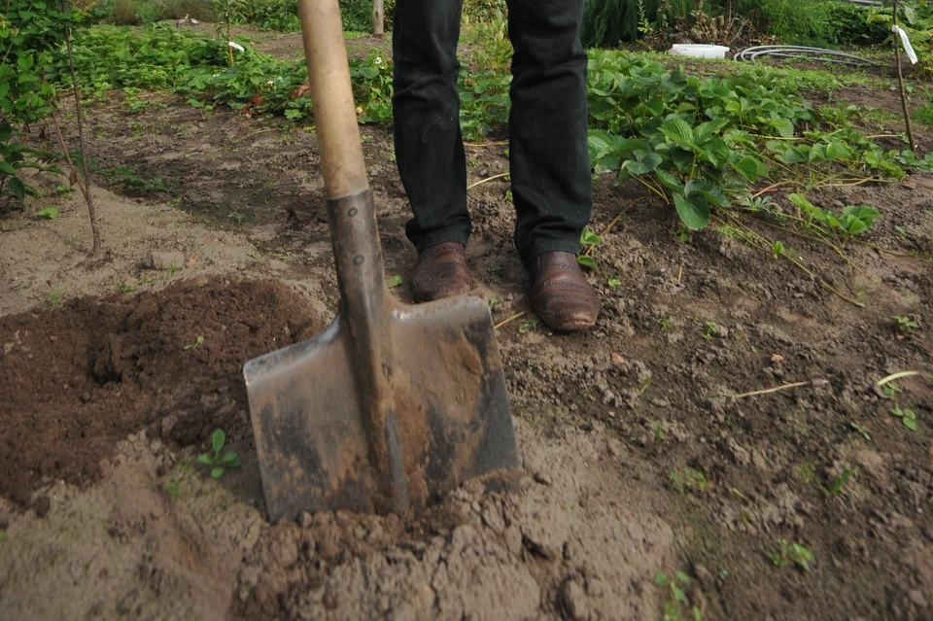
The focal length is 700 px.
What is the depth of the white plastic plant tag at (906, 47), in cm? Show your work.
Edges: (894, 24), (917, 62)
Real size ≈ 19.9 cm
Size in the image = √((917 - 894)² + (62 - 24)²) = 44 px
Distance from the camera = focal length · real size / size in the image = 700 · 19.9 / 44 = 316.6 cm
